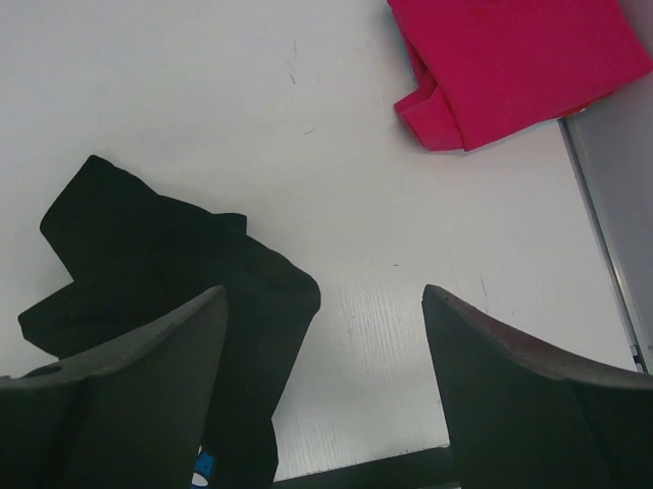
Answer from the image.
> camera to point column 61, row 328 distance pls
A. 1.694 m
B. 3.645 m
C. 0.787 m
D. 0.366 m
D.
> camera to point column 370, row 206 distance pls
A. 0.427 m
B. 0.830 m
A.
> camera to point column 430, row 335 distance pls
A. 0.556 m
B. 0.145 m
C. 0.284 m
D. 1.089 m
B.
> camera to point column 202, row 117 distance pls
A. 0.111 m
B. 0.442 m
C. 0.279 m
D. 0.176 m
B.
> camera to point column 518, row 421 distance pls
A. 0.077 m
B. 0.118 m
A.
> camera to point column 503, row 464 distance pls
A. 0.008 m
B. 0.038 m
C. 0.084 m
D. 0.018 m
C.
